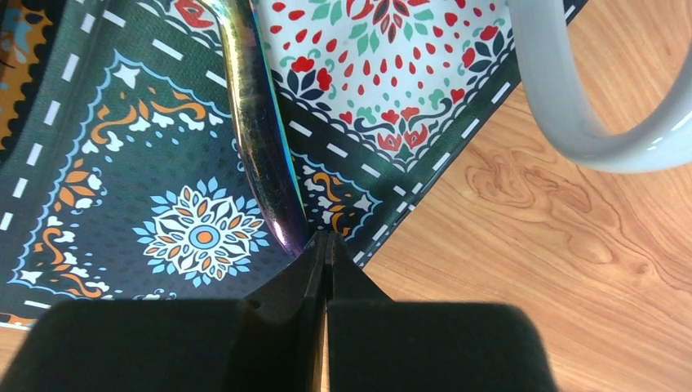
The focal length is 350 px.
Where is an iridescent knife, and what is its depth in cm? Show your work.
Position in the image: (260, 135)
Endpoints: (234, 131), (280, 119)
Size in the image = √((280 − 234)² + (131 − 119)²) = 48 px
Actual size ≈ 1.6 cm
Depth = focal length × actual size ÷ size in the image = 350 × 1.6 ÷ 48 = 11.7 cm
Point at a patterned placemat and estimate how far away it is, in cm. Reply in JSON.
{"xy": [133, 224], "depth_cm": 13.1}
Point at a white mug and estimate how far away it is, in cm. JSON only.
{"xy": [649, 149], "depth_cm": 6.2}
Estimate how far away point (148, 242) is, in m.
0.136
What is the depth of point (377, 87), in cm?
12.3
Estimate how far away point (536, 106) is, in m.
0.087
